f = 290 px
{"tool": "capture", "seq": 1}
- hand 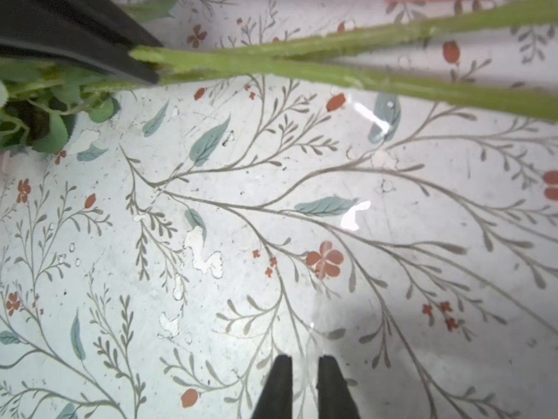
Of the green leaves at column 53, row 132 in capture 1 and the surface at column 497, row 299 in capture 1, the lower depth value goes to the surface at column 497, row 299 in capture 1.
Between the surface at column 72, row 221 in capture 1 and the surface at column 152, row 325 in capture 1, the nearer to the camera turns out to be the surface at column 152, row 325 in capture 1.
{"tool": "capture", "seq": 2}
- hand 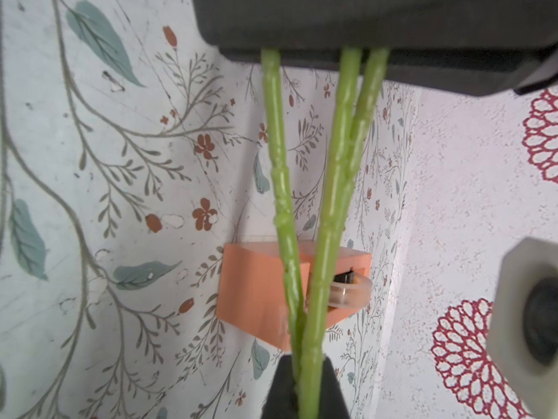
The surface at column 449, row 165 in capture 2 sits 50.1cm from the camera.
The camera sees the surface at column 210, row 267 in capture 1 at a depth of 14.8cm.
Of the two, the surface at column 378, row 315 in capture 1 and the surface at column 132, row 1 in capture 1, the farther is the surface at column 132, row 1 in capture 1.
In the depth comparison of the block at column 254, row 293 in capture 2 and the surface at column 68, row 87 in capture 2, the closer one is the surface at column 68, row 87 in capture 2.
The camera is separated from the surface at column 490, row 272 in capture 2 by 44.3cm.
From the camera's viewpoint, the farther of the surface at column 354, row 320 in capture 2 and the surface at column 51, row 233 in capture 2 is the surface at column 354, row 320 in capture 2.
